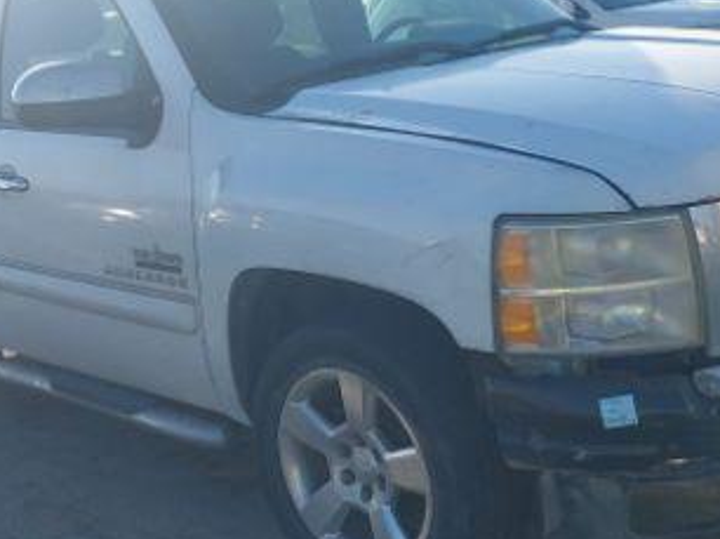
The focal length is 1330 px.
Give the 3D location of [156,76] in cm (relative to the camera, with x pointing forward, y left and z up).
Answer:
(401, 61, 57)

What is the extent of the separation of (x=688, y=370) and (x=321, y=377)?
105 cm

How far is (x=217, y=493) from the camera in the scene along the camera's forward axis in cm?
480

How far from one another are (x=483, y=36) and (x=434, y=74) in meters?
0.64

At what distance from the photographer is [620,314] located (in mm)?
3019

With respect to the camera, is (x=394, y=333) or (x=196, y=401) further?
(x=196, y=401)

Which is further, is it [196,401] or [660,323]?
[196,401]

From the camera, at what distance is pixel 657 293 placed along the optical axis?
300 cm

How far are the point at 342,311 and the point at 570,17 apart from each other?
1720 millimetres

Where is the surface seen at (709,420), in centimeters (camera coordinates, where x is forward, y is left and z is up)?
(296, -78, -34)

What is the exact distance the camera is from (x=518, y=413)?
3089 mm

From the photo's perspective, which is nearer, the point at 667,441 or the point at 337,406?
the point at 667,441

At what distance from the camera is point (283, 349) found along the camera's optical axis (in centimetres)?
370

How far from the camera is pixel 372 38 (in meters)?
4.33

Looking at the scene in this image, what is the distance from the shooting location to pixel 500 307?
3.08m

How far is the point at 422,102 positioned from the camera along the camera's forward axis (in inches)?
138

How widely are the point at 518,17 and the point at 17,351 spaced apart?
7.40 ft

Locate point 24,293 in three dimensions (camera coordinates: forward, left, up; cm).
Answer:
(475, 120, -8)

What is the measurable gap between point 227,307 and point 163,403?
85 cm

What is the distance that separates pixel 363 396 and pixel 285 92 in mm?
922

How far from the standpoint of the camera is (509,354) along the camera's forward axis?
3102 mm
